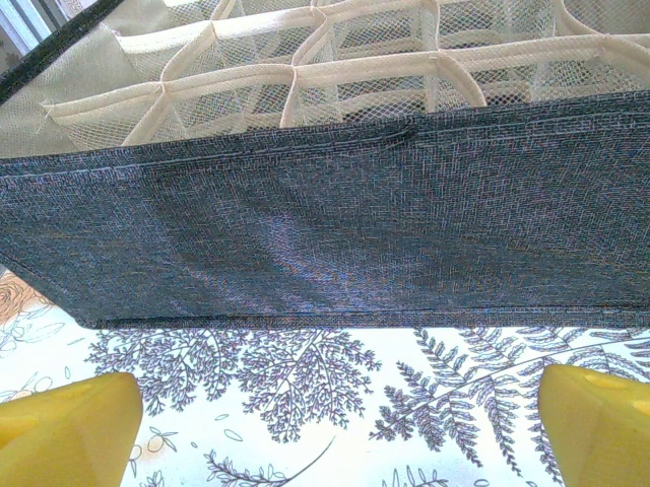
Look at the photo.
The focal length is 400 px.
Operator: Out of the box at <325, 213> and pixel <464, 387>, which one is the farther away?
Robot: pixel <464, 387>
